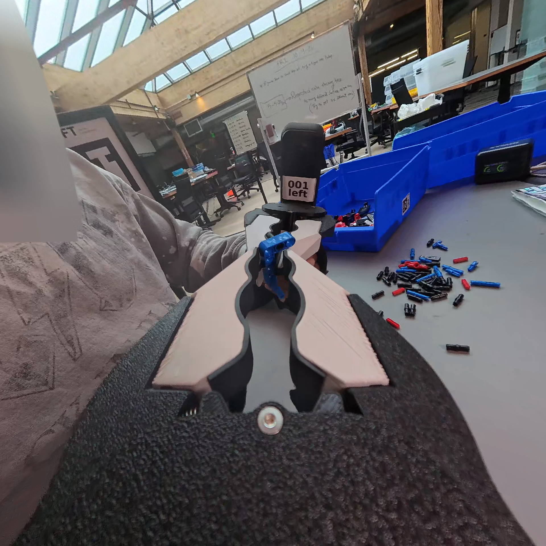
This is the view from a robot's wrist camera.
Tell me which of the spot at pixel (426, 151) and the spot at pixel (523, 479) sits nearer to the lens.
The spot at pixel (523, 479).
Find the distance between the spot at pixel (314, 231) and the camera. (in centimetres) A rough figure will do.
Approx. 20 cm.
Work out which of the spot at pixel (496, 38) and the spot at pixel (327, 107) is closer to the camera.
The spot at pixel (327, 107).
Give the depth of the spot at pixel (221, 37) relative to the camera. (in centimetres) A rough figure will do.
Approx. 402 cm.
